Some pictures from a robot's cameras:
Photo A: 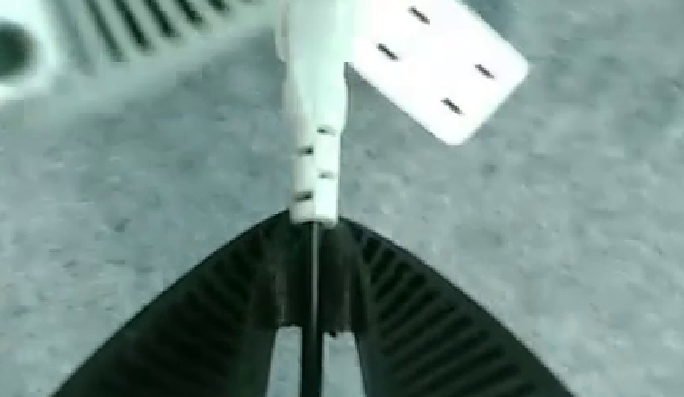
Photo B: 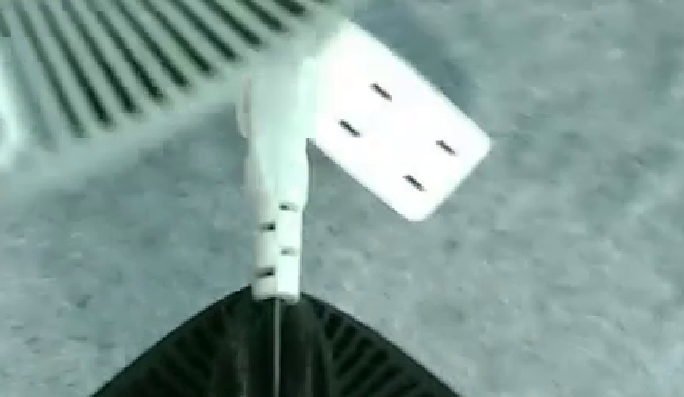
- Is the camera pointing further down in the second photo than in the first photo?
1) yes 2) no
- 2)
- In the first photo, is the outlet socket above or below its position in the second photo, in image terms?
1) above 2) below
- 1)
